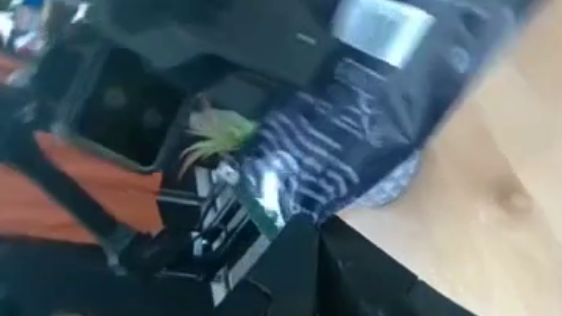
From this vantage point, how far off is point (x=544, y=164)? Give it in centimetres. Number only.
36.3

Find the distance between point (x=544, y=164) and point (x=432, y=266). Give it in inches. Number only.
5.2

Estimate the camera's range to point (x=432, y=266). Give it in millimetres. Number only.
438

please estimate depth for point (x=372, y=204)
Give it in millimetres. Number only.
517

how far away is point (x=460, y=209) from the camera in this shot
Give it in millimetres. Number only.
423

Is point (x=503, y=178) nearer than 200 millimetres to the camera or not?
No.

